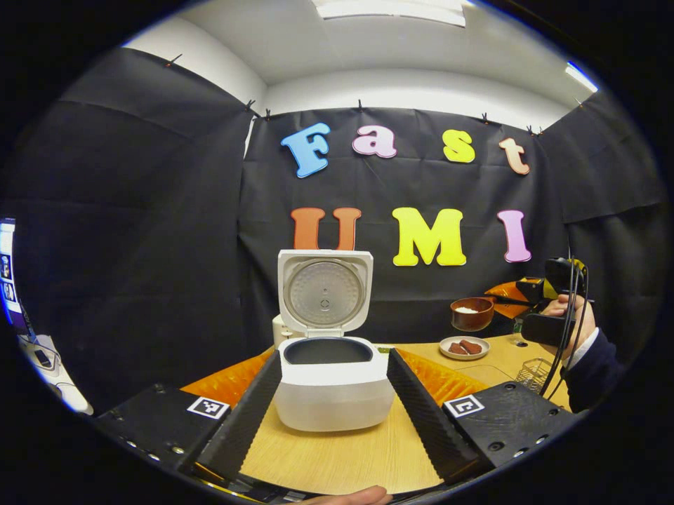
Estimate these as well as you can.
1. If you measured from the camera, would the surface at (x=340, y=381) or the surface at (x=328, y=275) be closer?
the surface at (x=340, y=381)
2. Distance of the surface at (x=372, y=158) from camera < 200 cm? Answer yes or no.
yes
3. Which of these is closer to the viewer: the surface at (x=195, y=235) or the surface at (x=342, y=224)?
the surface at (x=195, y=235)
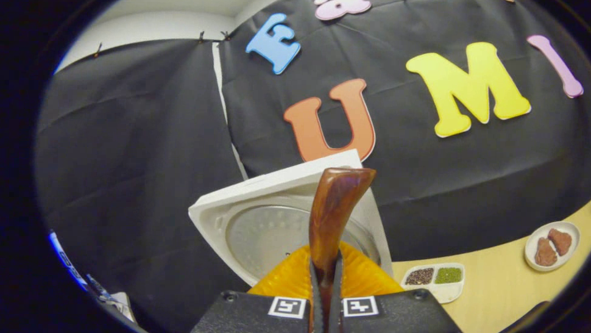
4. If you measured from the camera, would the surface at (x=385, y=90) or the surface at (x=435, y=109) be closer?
the surface at (x=435, y=109)
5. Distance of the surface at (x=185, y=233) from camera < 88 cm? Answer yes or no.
yes
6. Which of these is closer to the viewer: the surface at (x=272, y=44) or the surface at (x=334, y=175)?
the surface at (x=334, y=175)
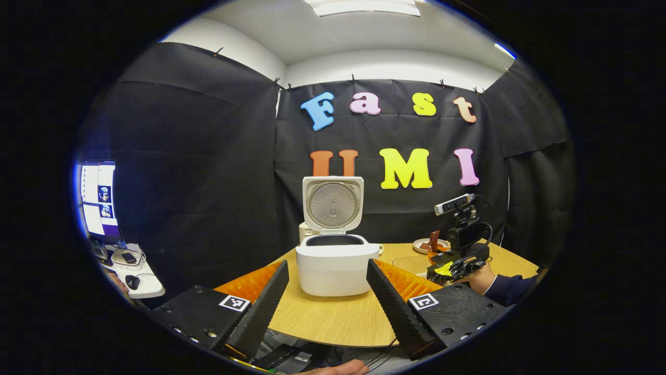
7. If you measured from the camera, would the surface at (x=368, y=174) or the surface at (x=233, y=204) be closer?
the surface at (x=233, y=204)
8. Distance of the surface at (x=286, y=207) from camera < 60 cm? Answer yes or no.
no
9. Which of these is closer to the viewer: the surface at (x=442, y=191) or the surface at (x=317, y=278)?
the surface at (x=317, y=278)
